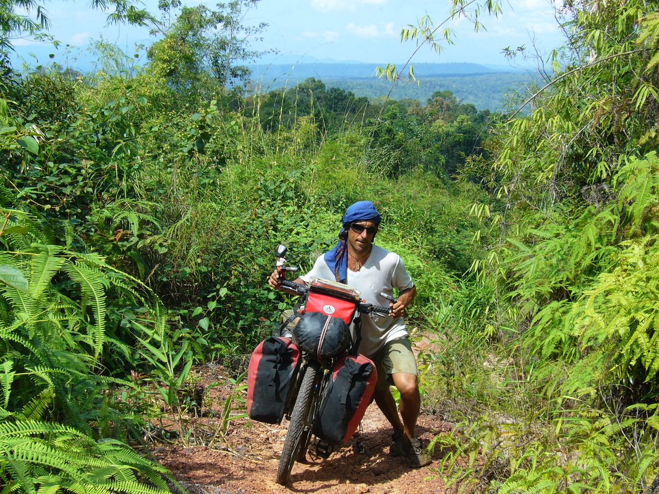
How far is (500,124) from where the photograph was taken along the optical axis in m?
5.71

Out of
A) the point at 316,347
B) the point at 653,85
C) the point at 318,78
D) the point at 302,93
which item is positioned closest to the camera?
the point at 316,347

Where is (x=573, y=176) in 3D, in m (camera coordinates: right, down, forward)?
(2.28, -0.66, 5.61)

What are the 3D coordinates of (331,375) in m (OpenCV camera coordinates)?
(0.01, 0.72, 3.36)

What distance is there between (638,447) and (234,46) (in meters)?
21.0

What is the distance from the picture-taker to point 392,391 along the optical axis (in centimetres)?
501

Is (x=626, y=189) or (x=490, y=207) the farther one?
(x=490, y=207)

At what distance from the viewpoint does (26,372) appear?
2574 mm

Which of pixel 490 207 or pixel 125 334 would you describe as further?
pixel 490 207

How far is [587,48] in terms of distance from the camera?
18.4 ft

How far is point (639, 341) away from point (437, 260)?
5.00 metres

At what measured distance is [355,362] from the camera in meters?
3.32

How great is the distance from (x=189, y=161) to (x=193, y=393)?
253 centimetres

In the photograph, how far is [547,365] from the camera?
4324mm

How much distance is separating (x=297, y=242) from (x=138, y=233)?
1538 mm

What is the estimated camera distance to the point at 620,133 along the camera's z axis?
522 centimetres

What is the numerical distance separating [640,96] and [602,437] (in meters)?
2.83

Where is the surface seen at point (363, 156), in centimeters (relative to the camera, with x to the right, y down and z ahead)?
(60, -157, 1041)

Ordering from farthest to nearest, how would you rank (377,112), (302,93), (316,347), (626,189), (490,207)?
(377,112) > (302,93) > (490,207) > (626,189) > (316,347)

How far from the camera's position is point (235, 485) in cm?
329

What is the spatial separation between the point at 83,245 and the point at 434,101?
3315 centimetres

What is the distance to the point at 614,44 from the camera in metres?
5.08

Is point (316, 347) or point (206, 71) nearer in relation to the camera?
point (316, 347)
